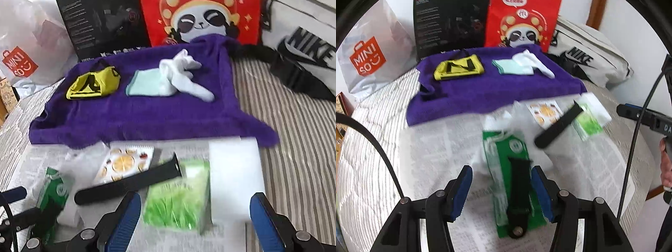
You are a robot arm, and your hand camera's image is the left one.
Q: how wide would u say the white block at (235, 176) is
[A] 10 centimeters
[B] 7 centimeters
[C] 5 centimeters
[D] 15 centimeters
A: C
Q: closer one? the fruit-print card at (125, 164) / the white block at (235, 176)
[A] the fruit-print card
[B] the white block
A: B
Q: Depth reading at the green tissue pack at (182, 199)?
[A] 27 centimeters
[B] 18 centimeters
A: B
